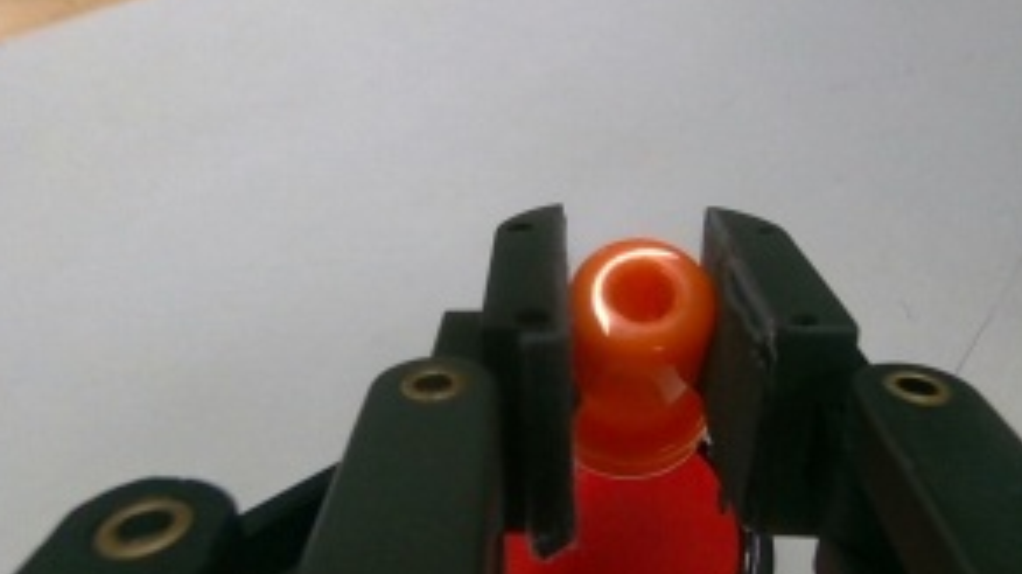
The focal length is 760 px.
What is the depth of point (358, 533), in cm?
5.6
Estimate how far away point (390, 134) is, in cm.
23.3
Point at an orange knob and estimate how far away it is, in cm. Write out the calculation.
Position in the image: (638, 285)
Edges: (642, 239), (642, 474)
Size in the image = 474 - 239 = 235 px
Physical size ~ 3.2 cm
Distance = focal length * physical size / size in the image = 760 * 3.2 / 235 = 10.3 cm
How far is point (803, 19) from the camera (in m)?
0.313
